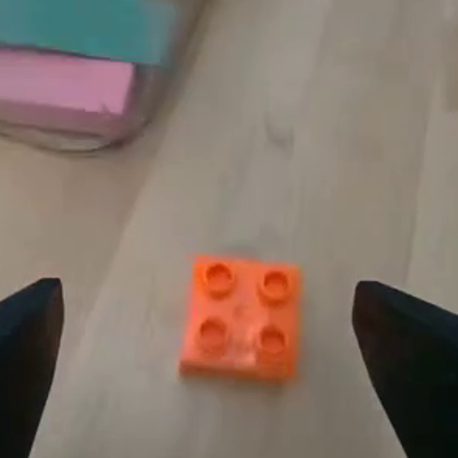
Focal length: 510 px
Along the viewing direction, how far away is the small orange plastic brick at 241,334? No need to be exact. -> Around 14 centimeters.
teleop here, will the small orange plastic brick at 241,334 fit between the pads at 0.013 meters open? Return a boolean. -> false
